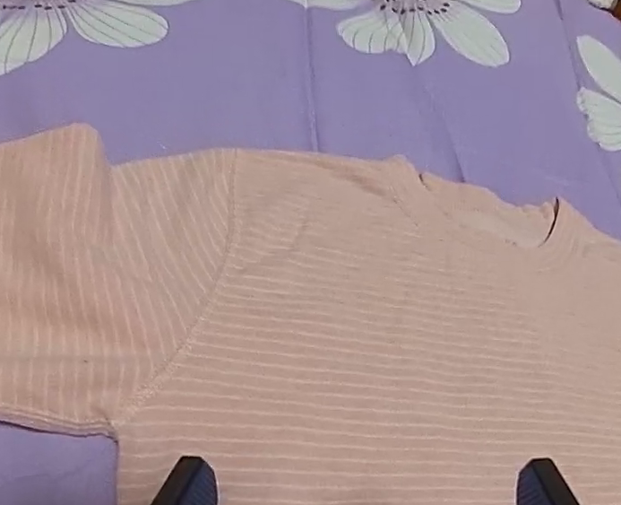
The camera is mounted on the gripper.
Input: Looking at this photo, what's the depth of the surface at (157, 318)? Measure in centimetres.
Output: Approximately 21.0 cm.
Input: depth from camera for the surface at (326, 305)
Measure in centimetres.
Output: Approximately 24.0 cm.
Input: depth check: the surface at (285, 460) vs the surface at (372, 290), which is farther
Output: The surface at (372, 290).
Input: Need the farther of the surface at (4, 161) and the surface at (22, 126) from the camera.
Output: The surface at (22, 126).
